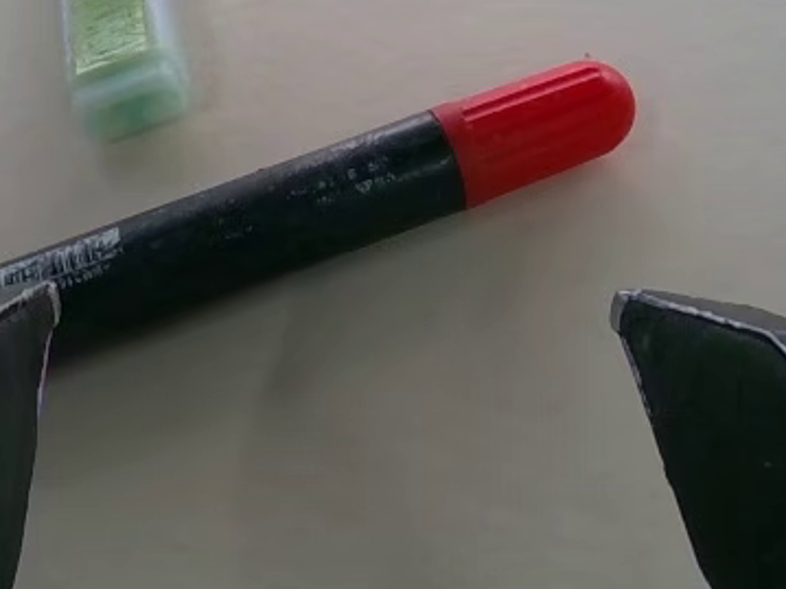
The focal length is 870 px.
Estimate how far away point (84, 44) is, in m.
0.175
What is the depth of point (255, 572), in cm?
11.6
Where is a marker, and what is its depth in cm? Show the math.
Pixel: (445, 160)
Endpoints: (259, 172), (294, 269)
Span in pixels = sqrt((294 - 259)**2 + (269 - 172)**2) = 103 px
Physical span ~ 1.7 cm
Depth = focal length * physical span / span in pixels = 870 * 1.7 / 103 = 14.4 cm
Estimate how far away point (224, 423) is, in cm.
13.1
